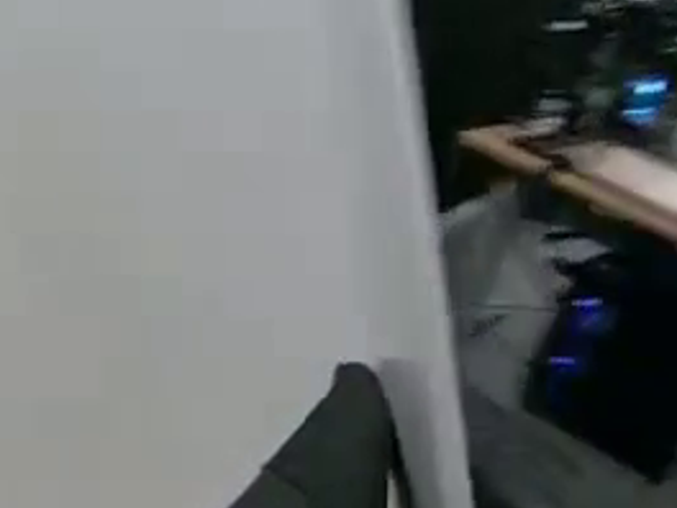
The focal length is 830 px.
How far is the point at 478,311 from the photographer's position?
287.6cm

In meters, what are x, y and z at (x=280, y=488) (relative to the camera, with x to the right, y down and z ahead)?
(-0.005, 0.020, 0.069)

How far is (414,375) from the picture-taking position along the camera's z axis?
0.100 metres

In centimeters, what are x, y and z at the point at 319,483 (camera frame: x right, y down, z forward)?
(-0.2, 1.9, 7.0)

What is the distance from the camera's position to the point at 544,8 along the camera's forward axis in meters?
2.979

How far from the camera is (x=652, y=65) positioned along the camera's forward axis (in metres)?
2.902

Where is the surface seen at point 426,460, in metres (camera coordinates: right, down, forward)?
(0.009, 0.021, 0.087)

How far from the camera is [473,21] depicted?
283.8 cm

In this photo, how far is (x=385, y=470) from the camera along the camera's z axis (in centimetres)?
7.6

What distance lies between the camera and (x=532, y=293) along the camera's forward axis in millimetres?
3039

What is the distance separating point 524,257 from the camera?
3009mm

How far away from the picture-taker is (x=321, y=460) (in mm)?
75
